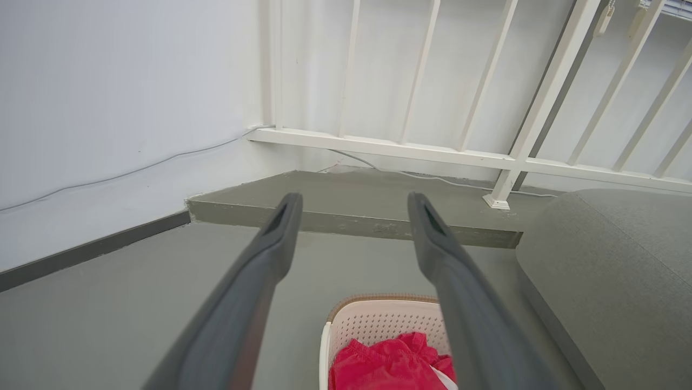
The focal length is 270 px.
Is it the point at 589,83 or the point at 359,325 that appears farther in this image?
the point at 589,83

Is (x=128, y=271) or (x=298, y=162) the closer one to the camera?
(x=128, y=271)

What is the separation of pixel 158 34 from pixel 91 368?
0.631 metres

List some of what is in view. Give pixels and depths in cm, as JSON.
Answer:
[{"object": "railing", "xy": [378, 145], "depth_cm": 78.5}, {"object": "basket", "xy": [373, 323], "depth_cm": 49.0}]

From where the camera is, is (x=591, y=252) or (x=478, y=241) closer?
(x=591, y=252)

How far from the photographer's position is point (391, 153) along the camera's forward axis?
79.8cm

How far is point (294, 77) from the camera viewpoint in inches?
30.73

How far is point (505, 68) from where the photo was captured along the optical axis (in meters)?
0.811

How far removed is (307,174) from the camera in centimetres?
94.9

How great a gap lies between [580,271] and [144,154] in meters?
0.945

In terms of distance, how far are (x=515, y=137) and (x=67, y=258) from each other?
4.407 ft

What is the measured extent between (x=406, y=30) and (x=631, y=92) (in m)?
0.733

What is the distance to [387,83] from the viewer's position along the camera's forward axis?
2.715 feet

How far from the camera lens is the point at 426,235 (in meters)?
0.085

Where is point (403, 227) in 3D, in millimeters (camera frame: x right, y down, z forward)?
(172, 122, 777)

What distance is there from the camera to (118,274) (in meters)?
0.584

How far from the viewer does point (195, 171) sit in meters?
0.706

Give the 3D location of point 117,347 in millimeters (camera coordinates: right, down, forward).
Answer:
(-418, 297, 457)
